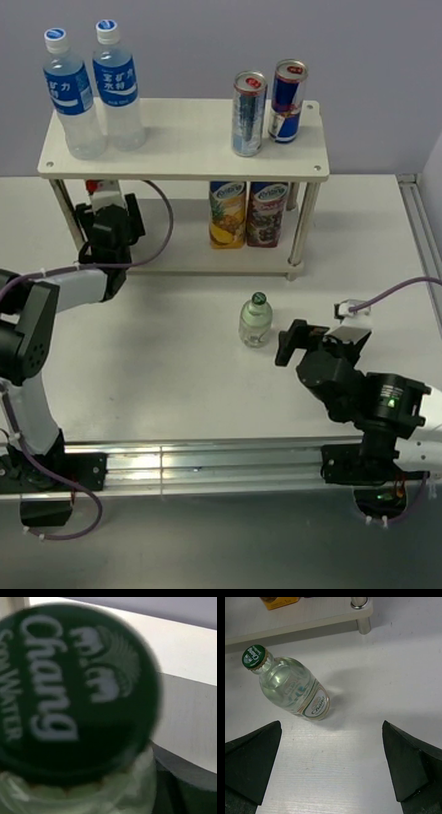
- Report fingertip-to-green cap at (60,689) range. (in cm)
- 6.3 cm
